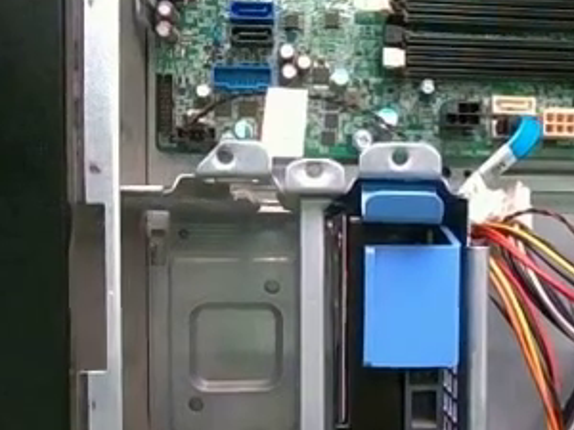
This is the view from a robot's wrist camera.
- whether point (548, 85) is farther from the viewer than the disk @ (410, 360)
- yes
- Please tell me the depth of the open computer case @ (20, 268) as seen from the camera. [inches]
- about 5.7 inches
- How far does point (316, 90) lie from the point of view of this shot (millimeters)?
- about 302 millimeters
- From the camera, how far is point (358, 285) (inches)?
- about 6.4 inches
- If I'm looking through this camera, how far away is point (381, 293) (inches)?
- about 6.3 inches
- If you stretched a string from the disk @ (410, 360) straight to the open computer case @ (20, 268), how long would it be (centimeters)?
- about 7.9 centimeters
